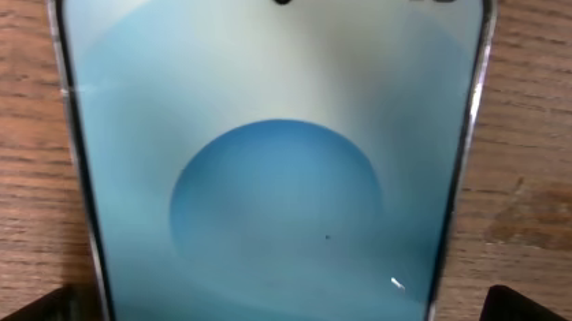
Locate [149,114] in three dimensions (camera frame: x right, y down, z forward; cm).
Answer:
(-2.4, -0.8, 7.9)

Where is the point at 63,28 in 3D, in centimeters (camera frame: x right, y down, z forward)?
(-3.7, -2.2, 7.3)

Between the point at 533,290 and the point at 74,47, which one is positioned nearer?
the point at 74,47

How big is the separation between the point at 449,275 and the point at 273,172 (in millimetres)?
54

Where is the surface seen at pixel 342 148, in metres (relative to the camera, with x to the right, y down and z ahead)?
(0.011, -0.002, 0.086)

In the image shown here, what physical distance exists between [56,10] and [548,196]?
10.8cm

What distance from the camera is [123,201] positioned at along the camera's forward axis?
86 mm

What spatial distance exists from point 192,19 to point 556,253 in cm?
10.1

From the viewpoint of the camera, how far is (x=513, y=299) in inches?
3.34

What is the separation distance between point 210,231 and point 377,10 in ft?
0.174

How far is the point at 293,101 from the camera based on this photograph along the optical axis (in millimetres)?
81

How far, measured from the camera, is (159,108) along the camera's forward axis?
7.9cm

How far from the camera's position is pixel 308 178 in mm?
88

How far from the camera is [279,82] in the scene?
0.261 ft

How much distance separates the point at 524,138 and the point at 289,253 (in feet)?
0.185

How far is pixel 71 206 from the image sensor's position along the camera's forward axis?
89 millimetres

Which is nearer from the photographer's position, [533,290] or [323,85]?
[323,85]

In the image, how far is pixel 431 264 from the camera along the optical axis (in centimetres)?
10.3

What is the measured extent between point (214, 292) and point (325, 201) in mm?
32

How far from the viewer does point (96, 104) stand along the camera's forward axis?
0.078 meters
